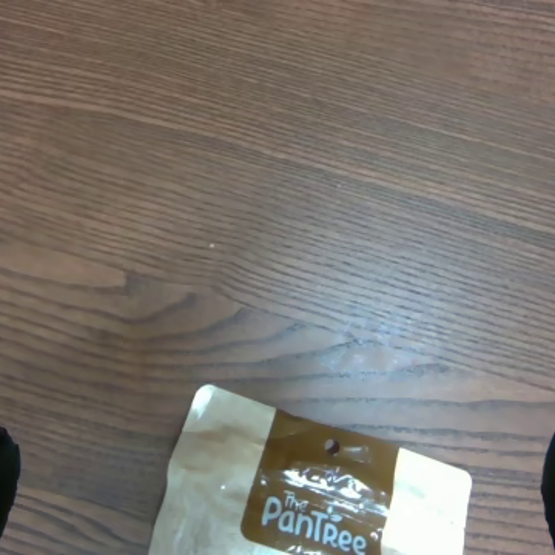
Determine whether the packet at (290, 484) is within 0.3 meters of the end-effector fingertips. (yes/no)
Yes
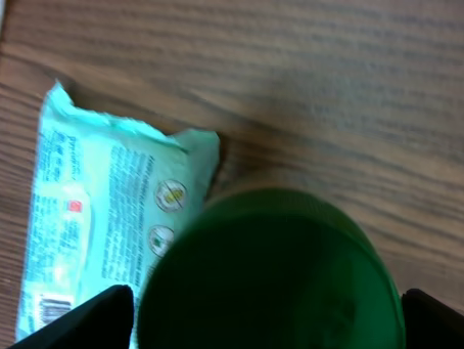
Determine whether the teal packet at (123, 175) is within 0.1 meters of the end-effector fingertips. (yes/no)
Yes
